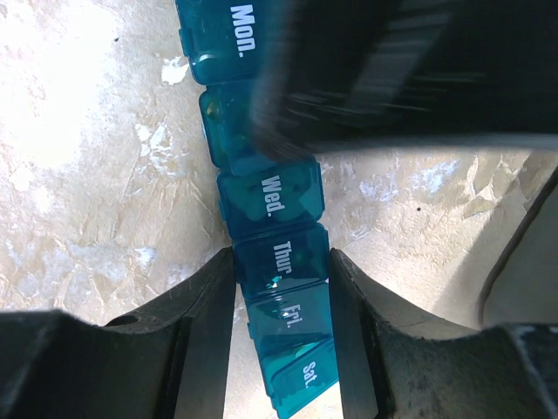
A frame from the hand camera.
Euclidean distance, fingertips → the teal pill-organiser strip @ [272, 204]? Use a full sentence.
The gap between the jaw tips and the teal pill-organiser strip @ [272, 204] is about 1.1 inches.
